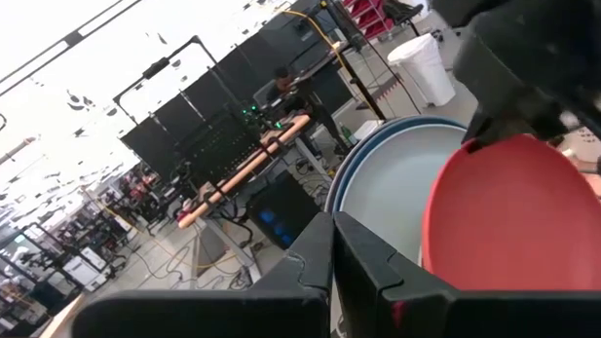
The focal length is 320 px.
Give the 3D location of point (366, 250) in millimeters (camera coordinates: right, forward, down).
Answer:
(16, 75, 20)

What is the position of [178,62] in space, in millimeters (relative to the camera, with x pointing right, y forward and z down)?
(-1076, 2816, -940)

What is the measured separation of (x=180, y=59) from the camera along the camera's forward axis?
2.813 m

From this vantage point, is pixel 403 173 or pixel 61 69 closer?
pixel 403 173

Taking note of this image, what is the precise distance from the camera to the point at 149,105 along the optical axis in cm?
281.7

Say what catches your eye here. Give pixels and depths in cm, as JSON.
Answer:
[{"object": "dark blue plate", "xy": [356, 164], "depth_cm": 36.6}]

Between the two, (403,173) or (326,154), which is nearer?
(403,173)

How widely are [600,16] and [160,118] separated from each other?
2.775m

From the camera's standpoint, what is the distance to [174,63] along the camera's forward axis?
2808 mm

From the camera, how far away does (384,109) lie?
3.437 metres

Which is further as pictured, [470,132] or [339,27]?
[339,27]

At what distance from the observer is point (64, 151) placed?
122.93 inches

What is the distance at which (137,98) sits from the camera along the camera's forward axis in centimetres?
278.1

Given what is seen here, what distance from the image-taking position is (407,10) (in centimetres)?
504.4

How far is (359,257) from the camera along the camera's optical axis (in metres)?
0.072

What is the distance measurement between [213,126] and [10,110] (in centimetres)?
216.8

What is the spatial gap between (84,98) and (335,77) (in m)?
2.282

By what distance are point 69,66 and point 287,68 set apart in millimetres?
1889
